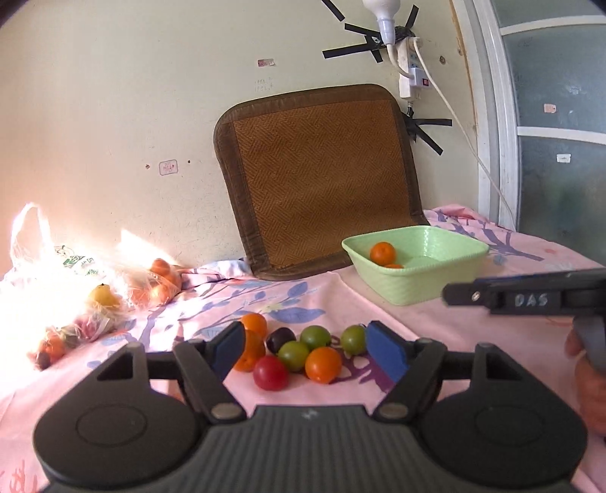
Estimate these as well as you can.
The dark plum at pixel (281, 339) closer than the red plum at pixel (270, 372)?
Nope.
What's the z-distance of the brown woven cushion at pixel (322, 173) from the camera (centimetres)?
51.3
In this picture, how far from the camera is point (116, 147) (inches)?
15.2
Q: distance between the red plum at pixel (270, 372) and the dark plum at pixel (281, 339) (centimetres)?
4.7
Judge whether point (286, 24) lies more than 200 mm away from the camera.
Yep.
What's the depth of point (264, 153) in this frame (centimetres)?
47.0
